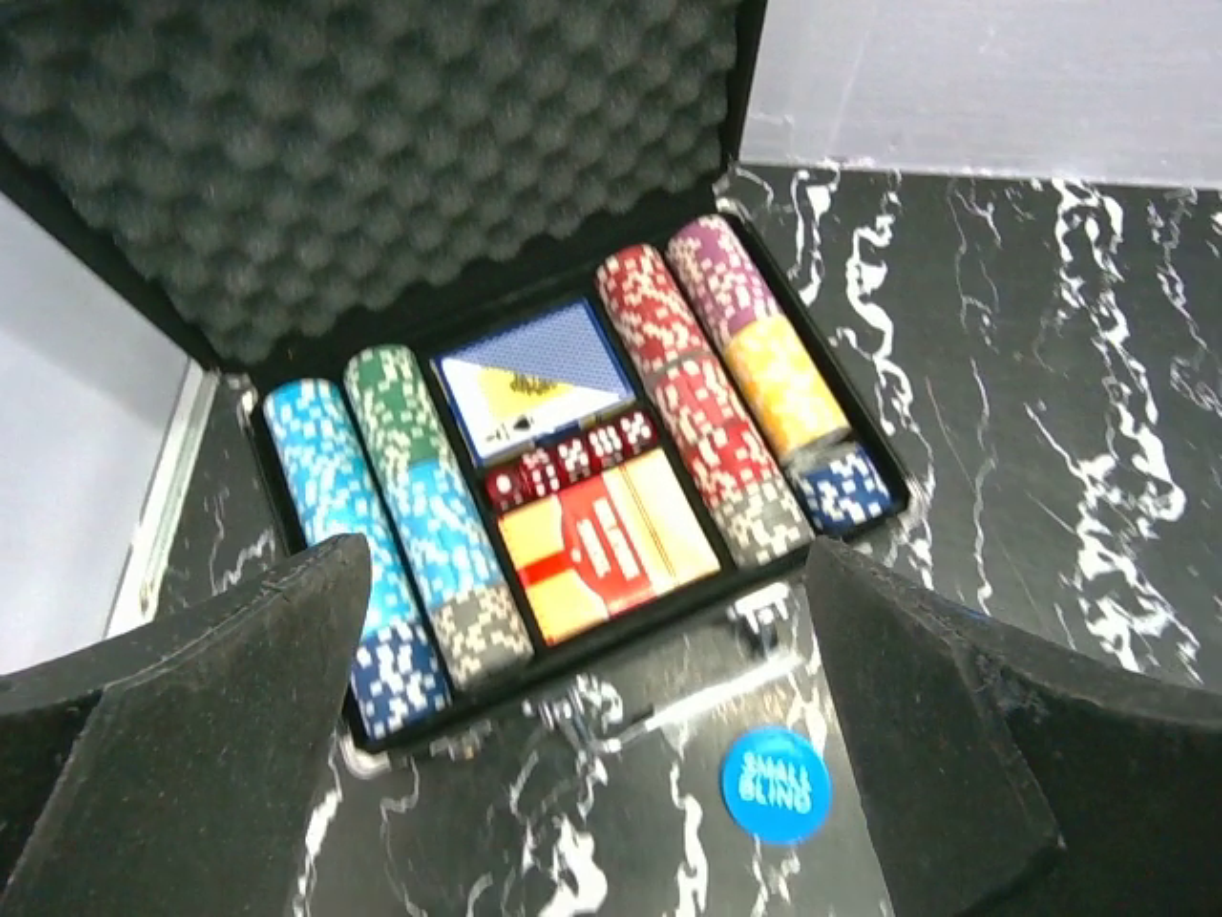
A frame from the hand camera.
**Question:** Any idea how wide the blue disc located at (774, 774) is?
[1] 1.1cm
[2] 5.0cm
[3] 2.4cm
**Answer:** 2

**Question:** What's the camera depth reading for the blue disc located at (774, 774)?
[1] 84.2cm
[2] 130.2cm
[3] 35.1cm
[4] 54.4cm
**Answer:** 3

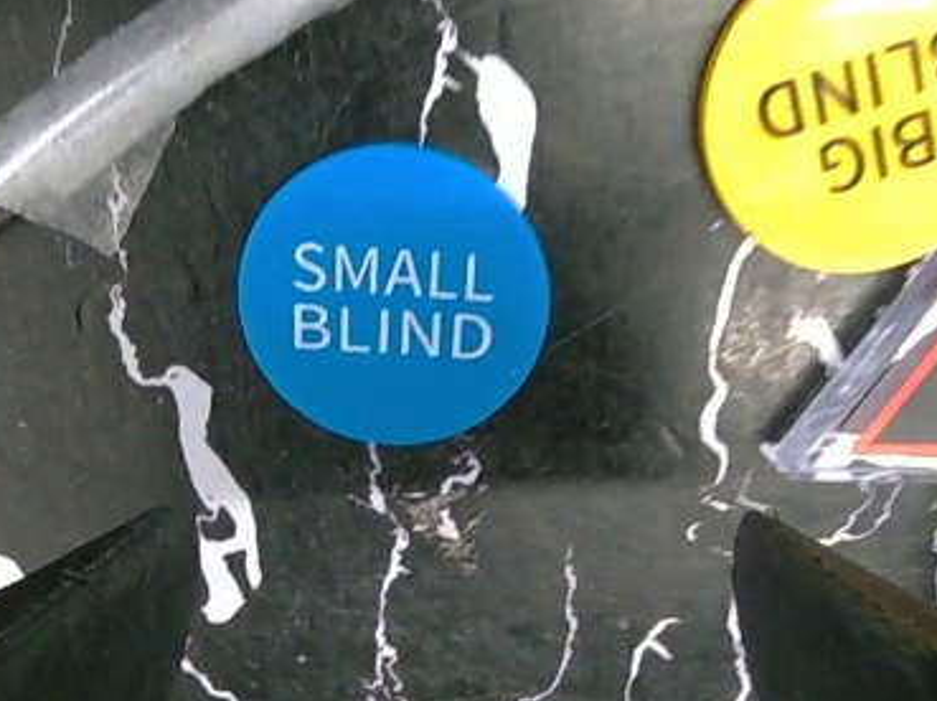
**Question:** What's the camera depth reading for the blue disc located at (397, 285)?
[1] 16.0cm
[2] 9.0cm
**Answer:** 1

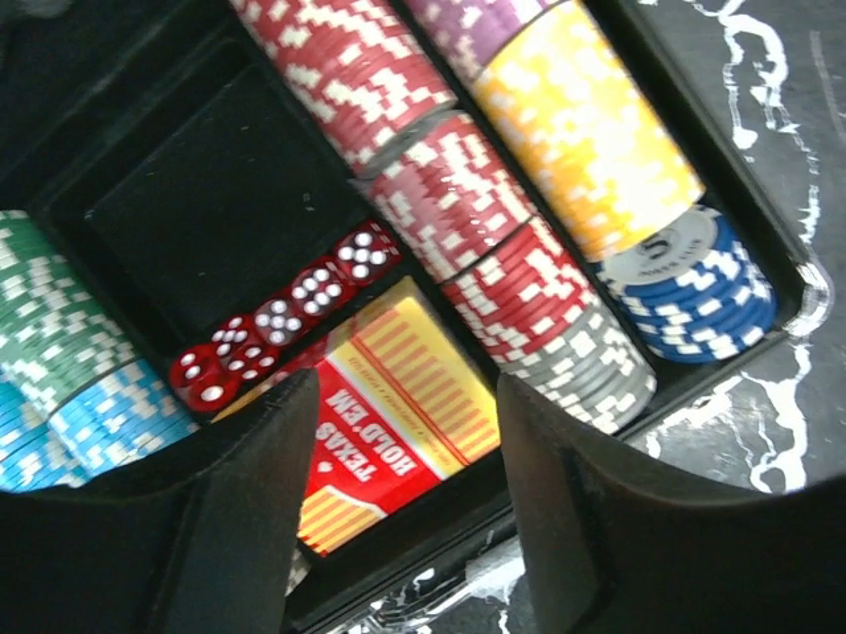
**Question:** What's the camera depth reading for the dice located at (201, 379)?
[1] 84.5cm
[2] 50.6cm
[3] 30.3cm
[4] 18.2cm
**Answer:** 4

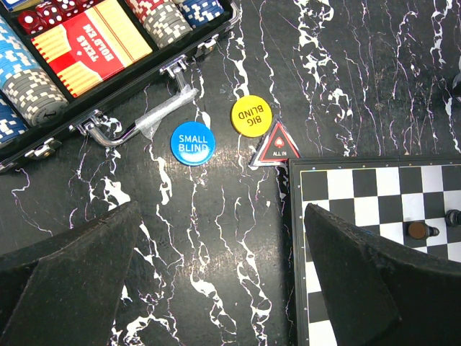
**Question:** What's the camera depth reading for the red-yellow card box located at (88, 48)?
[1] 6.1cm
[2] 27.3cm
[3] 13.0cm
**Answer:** 2

